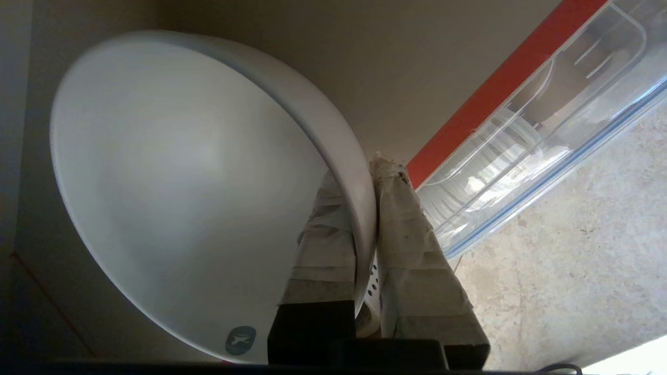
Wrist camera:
Q: Give me the depth of the glossy white bowl near (x=182, y=177). I need it in centimetres. Answer in JSON.
A: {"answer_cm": 16.4}
Q: Between pixel (x=236, y=134) and pixel (x=471, y=167), which is further from where the shot was taken? Answer in JSON.
A: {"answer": "pixel (x=471, y=167)"}
Q: What's the range from the camera to pixel (x=15, y=220) in centimetres? Answer in JSON.
A: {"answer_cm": 33.2}
Q: how far away is pixel (x=553, y=90) from the camera in this shot
I need it in centimetres. Answer in JSON.
A: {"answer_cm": 28.6}
Q: Depth estimate for pixel (x=615, y=265), please. I need it in centimetres. Answer in JSON.
A: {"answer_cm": 53.9}
Q: Estimate depth: pixel (x=559, y=35). I need it in centimetres. Answer in JSON.
A: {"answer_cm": 10.3}
Q: What's the distance from my viewpoint to pixel (x=588, y=113) in centimetres? Answer in JSON.
A: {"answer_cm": 26.2}
Q: Measure the straight-line distance from the glossy white bowl near (x=182, y=177) to pixel (x=15, y=220). I need it in centimetres. Answer in JSON.
A: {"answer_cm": 30.1}
